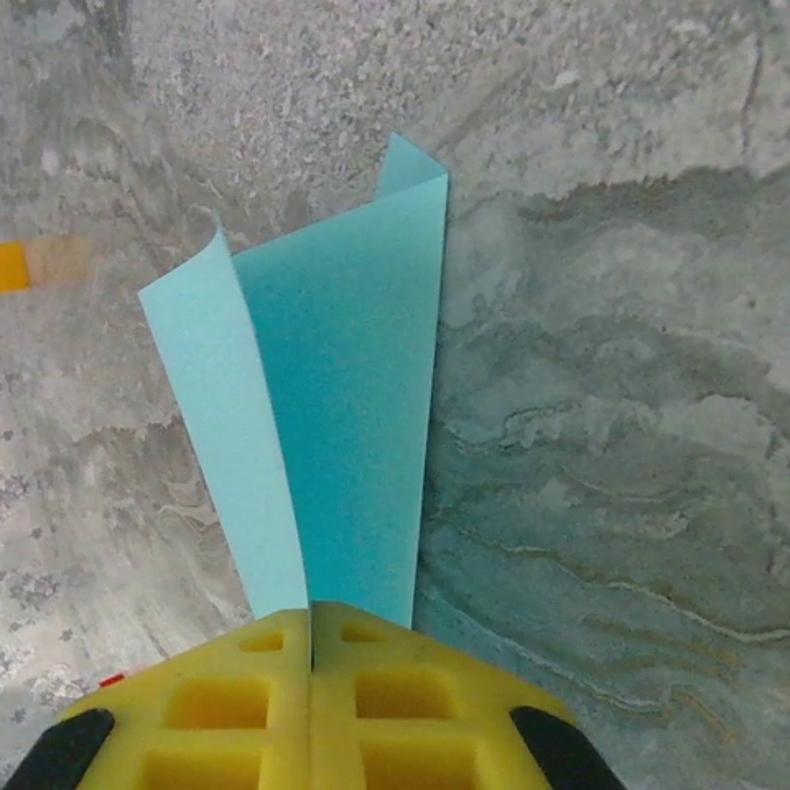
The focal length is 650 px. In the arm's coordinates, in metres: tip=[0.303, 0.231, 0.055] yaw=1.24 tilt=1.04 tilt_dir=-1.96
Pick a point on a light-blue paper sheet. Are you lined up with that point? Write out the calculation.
Light-blue paper sheet: pixel (297, 341)
Where the gripper would land if lowered vertically: (504, 551)
Offset right in the picture ~ -0.041 m
Offset up in the picture ~ 0.030 m
Picture right, in the arm's axes = (cos(yaw), sin(yaw)) = (cos(1.24), sin(1.24)) = (0.325, 0.946)
Picture up, in the arm's axes = (-sin(yaw), cos(yaw)) = (-0.946, 0.325)
Move = offset right * picture right + offset up * picture up = -0.041 * (0.325, 0.946) + 0.030 * (-0.946, 0.325) = (-0.042, -0.029) m
Goal = tip + move = (0.303, 0.231) + (-0.042, -0.029) = (0.261, 0.202) m
Length of the move = sqrt((-0.042)**2 + (-0.029)**2) = 0.051 m
Lined up (within 0.02 m)? 0.051 >= 0.02, so no
